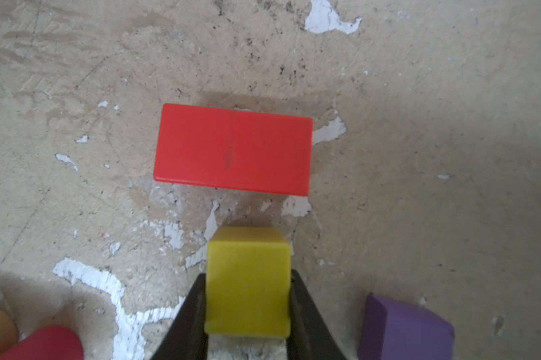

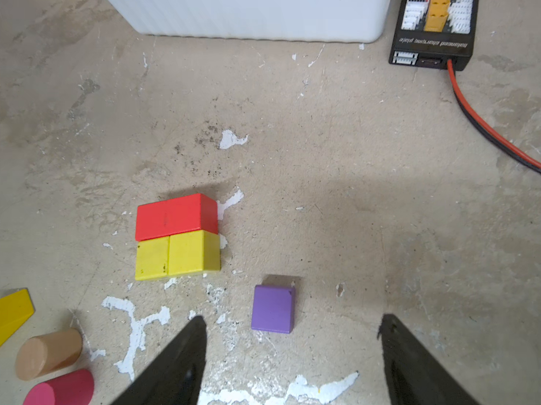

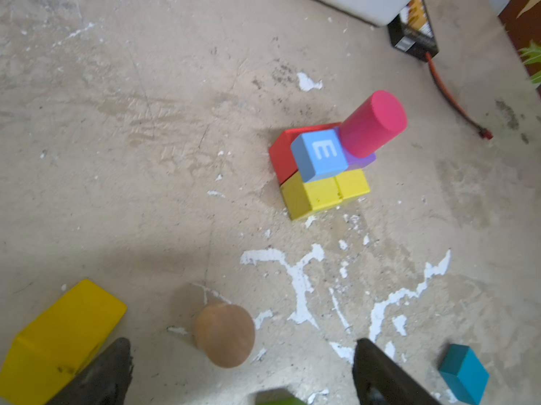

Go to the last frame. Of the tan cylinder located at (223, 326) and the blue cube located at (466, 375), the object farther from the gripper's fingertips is the blue cube.
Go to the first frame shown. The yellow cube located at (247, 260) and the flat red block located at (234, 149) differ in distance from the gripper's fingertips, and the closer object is the yellow cube.
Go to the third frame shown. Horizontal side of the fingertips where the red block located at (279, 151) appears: right
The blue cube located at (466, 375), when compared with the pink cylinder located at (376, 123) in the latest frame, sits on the right.
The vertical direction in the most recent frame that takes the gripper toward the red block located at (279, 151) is up.
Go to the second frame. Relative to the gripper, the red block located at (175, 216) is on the left.
